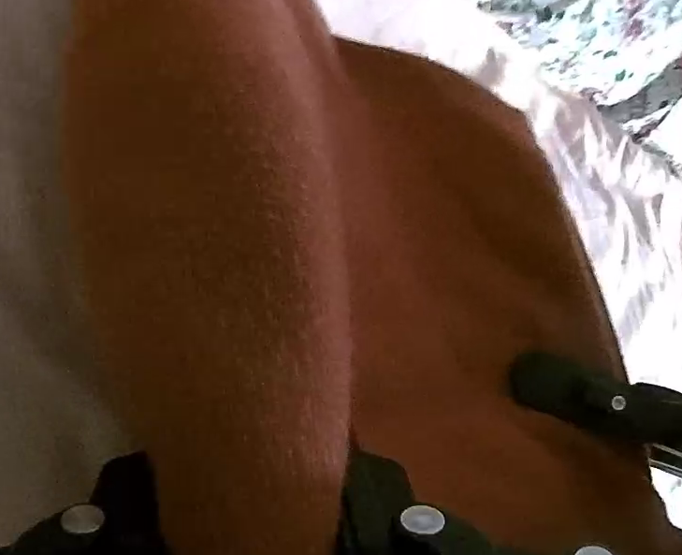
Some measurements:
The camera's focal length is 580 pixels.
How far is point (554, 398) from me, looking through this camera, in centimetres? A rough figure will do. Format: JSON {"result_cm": 18}
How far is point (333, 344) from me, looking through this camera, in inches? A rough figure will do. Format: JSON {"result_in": 4}
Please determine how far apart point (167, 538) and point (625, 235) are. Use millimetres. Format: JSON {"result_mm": 494}
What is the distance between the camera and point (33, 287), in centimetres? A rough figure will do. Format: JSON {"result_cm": 17}
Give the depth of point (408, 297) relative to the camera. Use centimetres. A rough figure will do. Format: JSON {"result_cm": 17}
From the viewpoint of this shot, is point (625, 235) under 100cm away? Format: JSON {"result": true}
